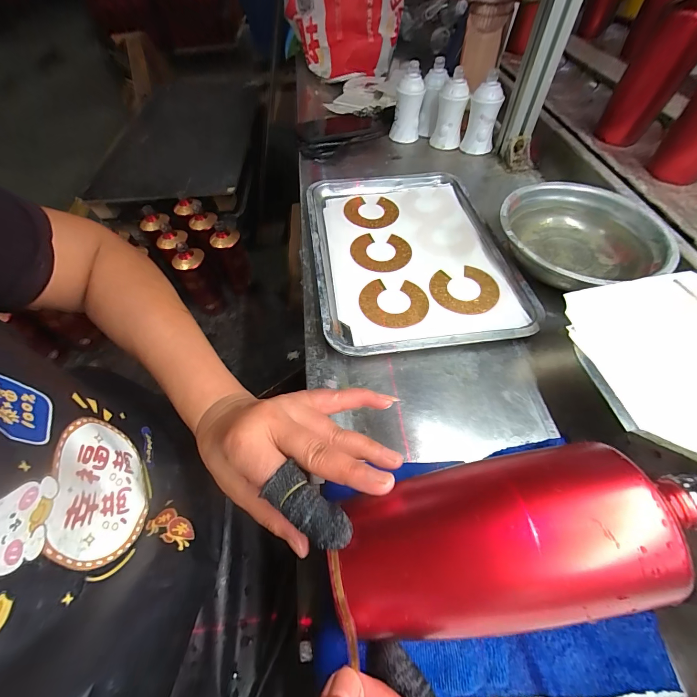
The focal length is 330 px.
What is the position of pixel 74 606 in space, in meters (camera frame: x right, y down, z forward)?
(-0.141, 0.132, 0.167)

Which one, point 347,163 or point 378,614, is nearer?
point 378,614

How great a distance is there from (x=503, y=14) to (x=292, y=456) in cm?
80.6

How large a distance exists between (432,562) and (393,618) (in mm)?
34

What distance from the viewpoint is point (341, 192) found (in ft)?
1.764

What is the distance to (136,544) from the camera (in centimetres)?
20.8

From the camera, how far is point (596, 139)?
596 mm

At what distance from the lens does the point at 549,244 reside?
45.1 centimetres

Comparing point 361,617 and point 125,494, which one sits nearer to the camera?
point 361,617

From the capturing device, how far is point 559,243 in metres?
0.459

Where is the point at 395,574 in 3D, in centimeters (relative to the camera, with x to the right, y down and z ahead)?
(2.5, 12.2, 17.6)

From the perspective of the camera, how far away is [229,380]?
0.911 ft

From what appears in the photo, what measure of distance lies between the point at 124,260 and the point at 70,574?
248 millimetres

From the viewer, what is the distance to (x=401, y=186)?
547mm

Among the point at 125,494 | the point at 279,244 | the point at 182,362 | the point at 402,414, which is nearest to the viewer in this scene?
the point at 125,494

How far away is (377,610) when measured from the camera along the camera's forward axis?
0.562 ft

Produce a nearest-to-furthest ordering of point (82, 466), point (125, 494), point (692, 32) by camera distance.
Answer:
point (82, 466)
point (125, 494)
point (692, 32)

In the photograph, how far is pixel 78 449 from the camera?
192mm

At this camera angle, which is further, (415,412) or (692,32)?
(692,32)

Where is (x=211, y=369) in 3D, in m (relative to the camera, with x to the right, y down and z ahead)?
(-0.116, 0.018, 0.277)

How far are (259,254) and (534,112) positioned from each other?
1.318 metres

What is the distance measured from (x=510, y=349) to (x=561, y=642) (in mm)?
255
